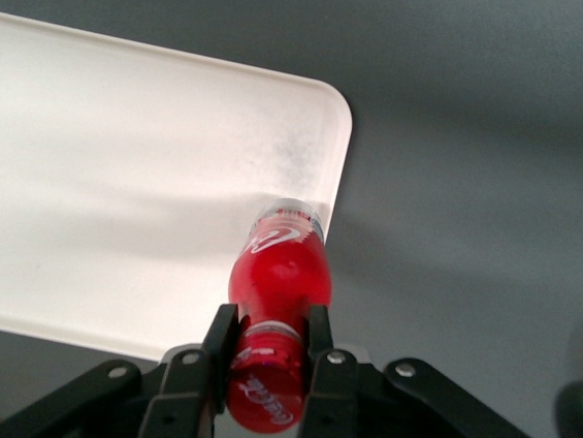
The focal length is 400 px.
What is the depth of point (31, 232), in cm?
34.6
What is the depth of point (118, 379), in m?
0.100
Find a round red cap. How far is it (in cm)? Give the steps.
Location: (265, 385)
Endpoints: (229, 382), (302, 382)
Apparent size = 302 - 229 = 73 px
Actual size: about 2.2 cm
Depth = focal length * actual size / apparent size = 400 * 2.2 / 73 = 12.1 cm
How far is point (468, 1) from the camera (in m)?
0.311
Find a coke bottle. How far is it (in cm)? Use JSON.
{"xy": [280, 277], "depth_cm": 16.8}
